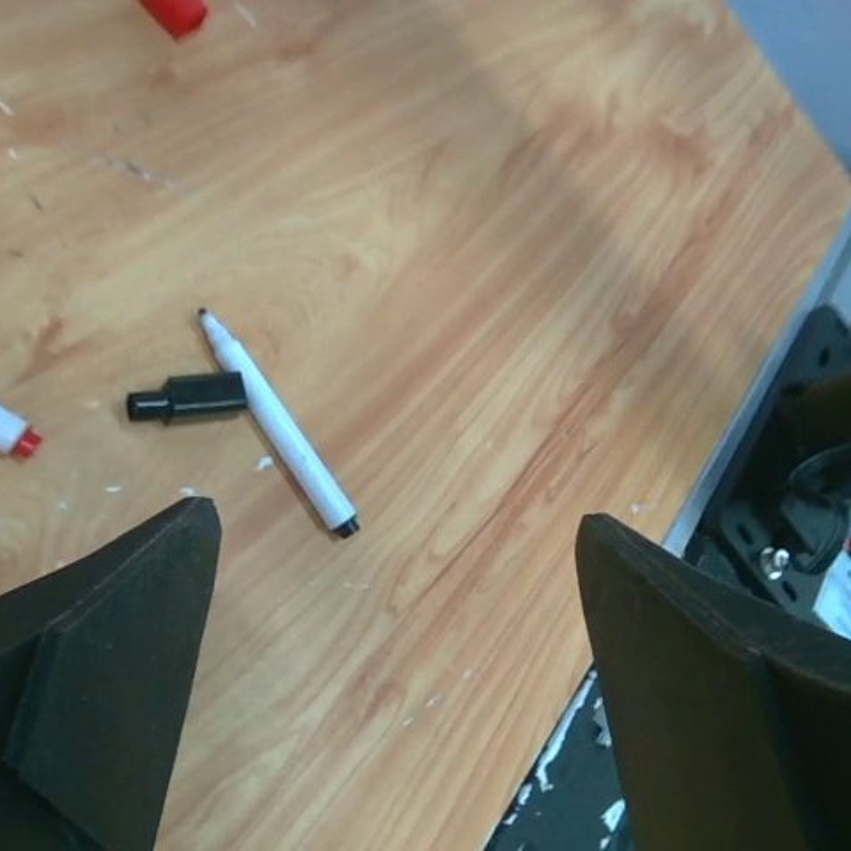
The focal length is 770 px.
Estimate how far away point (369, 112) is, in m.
0.309
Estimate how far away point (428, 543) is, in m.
0.263
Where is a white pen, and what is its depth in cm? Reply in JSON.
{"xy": [339, 518], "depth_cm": 23.9}
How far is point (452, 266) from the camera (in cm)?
30.7
